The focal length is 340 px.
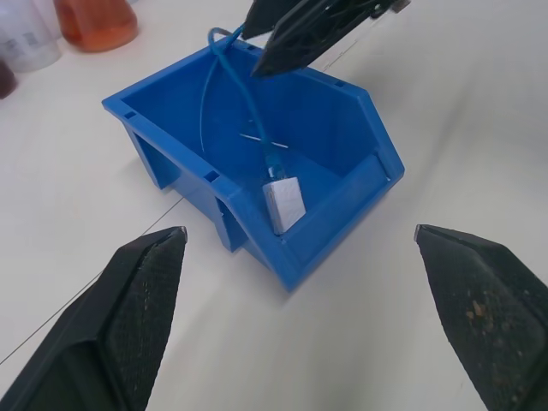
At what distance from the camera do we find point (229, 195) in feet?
0.539

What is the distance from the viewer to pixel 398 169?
8.81 inches

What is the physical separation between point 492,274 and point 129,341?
0.242 feet

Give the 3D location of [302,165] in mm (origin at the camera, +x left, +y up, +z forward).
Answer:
(-23, 33, 275)

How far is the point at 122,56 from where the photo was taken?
44.5 centimetres

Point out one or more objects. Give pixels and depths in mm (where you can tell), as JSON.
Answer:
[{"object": "white coupler", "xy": [283, 203], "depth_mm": 215}, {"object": "blue cable", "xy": [248, 96]}]

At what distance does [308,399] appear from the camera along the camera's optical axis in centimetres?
18.1

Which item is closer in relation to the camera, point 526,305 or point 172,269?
point 526,305

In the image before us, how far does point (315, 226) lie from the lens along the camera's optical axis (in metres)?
0.196

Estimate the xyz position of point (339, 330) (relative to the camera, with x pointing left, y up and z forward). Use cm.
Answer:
(-3.9, -7.4, 20.2)

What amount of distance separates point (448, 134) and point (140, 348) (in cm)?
30.6

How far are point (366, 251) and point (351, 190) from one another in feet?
0.162

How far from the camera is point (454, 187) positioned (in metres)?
0.260

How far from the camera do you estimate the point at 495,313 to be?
67 mm

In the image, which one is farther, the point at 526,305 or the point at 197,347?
the point at 197,347

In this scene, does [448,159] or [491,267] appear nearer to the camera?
[491,267]

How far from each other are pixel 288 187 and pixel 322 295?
2.85 inches

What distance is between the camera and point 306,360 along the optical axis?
19.3 centimetres
